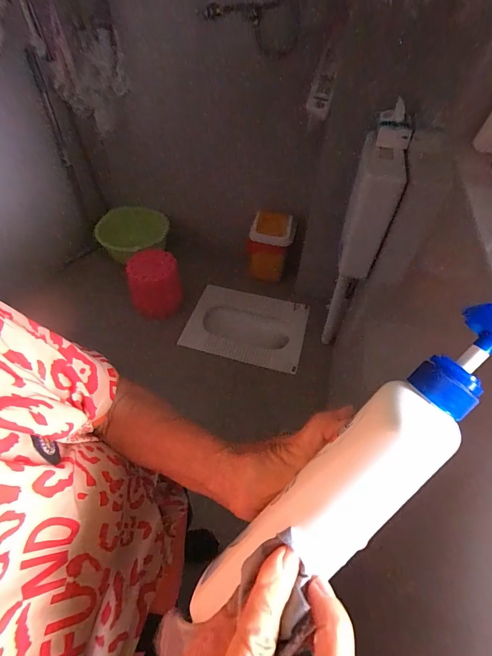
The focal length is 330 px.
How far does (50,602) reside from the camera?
0.23 meters

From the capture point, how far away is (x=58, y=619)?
233mm

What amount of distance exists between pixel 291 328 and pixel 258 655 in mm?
1548

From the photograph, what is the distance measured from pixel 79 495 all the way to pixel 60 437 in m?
0.05

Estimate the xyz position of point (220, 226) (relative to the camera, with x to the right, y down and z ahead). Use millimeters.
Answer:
(-135, -539, 1745)

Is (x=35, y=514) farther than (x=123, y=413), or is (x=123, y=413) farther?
(x=123, y=413)

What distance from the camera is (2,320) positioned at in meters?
0.23

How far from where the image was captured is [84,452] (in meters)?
0.29

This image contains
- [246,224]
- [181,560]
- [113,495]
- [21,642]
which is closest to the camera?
[21,642]

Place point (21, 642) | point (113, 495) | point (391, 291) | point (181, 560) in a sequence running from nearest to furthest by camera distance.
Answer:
point (21, 642) → point (113, 495) → point (181, 560) → point (391, 291)

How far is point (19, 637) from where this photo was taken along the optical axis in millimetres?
207

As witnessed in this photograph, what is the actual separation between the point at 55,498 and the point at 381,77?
1.04m

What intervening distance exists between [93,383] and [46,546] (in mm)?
126

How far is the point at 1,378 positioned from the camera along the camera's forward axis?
224mm

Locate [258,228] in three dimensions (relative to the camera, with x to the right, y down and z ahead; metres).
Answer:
(0.065, -0.510, 1.675)

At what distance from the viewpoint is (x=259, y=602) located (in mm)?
166

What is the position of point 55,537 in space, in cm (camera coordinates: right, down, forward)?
(-14.2, 15.6, 24.4)

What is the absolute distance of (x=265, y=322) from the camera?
172.3 centimetres

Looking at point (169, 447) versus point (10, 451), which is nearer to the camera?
point (10, 451)

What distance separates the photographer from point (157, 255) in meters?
1.65

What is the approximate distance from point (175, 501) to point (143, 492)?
7.8 cm

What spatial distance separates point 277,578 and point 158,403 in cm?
20.5

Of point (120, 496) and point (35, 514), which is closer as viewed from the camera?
point (35, 514)
